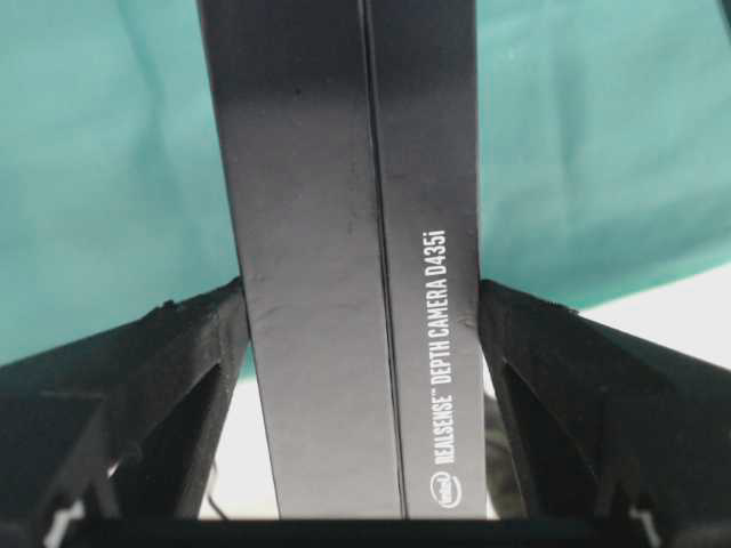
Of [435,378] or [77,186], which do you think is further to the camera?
[77,186]

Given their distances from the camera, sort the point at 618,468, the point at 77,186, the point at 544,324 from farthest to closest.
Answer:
the point at 77,186 → the point at 544,324 → the point at 618,468

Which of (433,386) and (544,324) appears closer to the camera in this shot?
(544,324)

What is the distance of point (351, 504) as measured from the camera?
17.7 cm

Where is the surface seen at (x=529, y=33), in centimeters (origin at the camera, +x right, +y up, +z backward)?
(11.3, 15.2, -46.8)

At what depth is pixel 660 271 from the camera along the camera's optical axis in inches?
22.54

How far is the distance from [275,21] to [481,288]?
0.228 ft

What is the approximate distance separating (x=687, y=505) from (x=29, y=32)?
1.448 ft

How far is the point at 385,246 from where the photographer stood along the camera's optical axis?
153 mm

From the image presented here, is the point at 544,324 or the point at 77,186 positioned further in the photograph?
the point at 77,186

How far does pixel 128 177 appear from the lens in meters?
0.477

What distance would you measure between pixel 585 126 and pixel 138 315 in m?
0.346

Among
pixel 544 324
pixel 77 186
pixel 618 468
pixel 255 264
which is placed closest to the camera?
pixel 618 468

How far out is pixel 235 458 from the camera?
2.070 feet

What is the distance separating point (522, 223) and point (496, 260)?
0.114 feet

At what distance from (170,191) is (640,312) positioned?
380 millimetres

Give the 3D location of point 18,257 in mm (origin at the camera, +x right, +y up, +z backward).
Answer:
(-230, 8, -497)

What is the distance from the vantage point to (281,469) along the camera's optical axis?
17.3 centimetres

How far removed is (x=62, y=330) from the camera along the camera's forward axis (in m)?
0.530

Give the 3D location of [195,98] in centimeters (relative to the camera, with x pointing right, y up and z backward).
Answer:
(-9.9, 10.7, -45.6)

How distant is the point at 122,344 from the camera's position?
0.116 meters

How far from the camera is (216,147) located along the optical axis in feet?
1.556

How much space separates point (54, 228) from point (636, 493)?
46.9 centimetres
